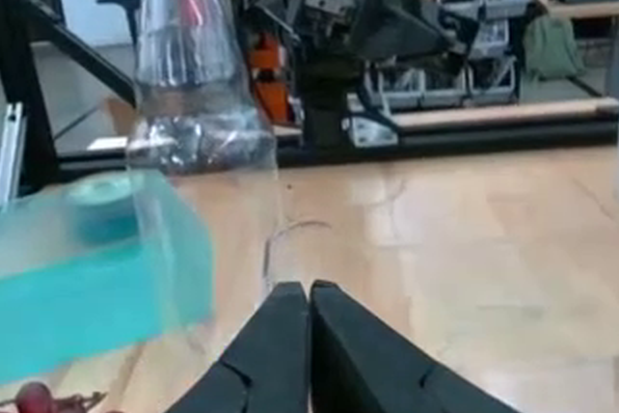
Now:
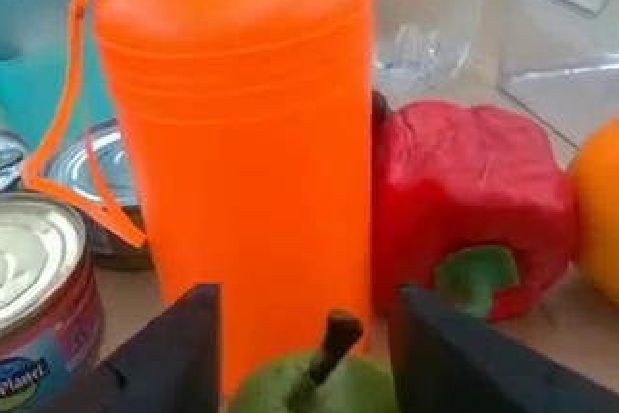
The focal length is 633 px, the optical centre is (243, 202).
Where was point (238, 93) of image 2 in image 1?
out of view
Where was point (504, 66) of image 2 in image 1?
hidden
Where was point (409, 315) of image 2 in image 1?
on the gripper
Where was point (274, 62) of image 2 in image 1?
out of view
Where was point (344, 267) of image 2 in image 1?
out of view
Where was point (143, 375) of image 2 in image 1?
on the gripper
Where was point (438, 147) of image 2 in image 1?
out of view
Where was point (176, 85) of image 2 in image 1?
out of view
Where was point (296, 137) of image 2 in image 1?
out of view
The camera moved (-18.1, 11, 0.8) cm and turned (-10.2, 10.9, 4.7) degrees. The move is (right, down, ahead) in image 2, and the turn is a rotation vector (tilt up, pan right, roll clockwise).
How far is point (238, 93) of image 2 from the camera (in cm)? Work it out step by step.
Match in image 1: out of view, so can't triangulate
Depth by eye ≈ 14.4 cm
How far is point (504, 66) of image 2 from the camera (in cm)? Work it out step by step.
Match in image 1: hidden, so can't triangulate
Depth by eye ≈ 38.8 cm
